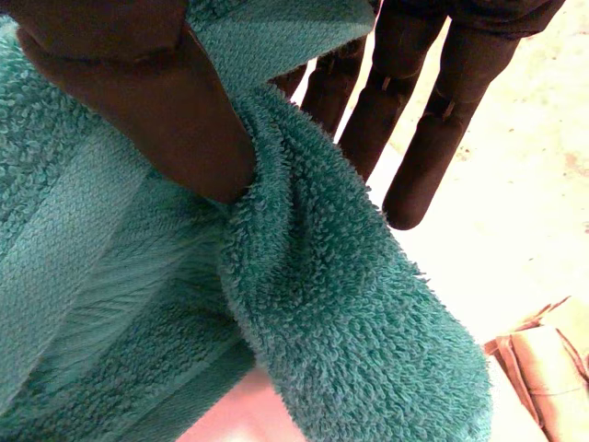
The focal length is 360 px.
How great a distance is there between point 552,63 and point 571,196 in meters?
0.188

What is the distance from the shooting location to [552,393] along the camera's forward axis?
21.7 centimetres

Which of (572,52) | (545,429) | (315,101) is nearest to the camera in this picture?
(315,101)

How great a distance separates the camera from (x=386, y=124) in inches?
5.11

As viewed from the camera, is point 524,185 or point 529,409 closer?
point 529,409

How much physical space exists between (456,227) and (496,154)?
142mm

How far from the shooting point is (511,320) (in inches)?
15.24

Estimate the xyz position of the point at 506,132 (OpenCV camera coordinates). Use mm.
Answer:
(326, -130, 544)

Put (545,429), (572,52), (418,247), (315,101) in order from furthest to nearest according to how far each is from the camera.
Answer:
1. (572,52)
2. (418,247)
3. (545,429)
4. (315,101)

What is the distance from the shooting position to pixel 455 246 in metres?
0.460

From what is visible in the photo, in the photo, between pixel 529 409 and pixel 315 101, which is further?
pixel 529 409

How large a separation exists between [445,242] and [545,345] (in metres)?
0.233

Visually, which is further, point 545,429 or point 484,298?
point 484,298

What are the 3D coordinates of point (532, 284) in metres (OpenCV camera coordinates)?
(0.362, 0.099, 0.540)

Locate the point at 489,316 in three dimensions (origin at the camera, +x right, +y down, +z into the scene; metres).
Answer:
(0.199, 0.099, 0.362)

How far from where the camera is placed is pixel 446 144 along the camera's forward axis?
0.117 metres

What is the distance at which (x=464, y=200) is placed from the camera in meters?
0.596

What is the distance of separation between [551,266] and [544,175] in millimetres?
139

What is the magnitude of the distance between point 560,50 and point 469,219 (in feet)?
0.870

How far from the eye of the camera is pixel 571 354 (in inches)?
9.37

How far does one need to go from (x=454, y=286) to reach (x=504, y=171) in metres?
0.287

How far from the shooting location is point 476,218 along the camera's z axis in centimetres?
59.0

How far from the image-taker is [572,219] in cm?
51.9
